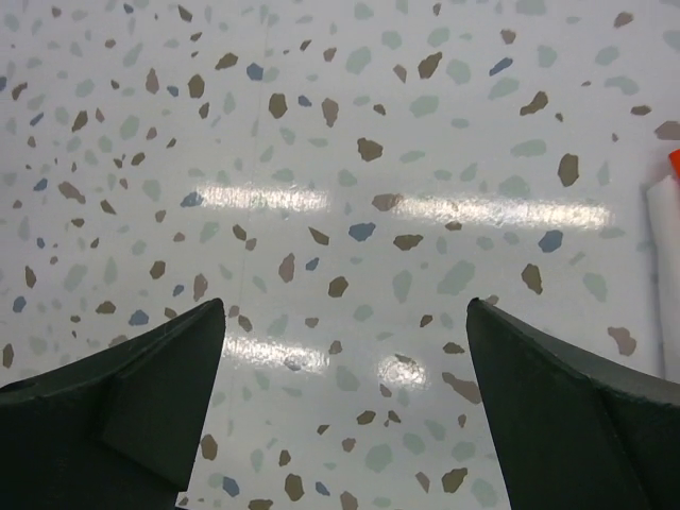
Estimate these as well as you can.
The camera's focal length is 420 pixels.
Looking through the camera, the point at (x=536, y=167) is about 0.26 metres away.
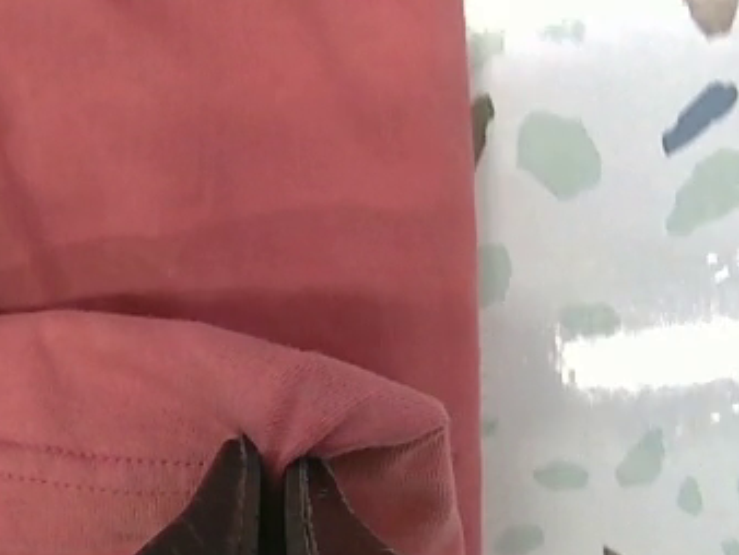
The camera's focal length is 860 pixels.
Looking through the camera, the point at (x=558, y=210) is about 0.18 metres away.
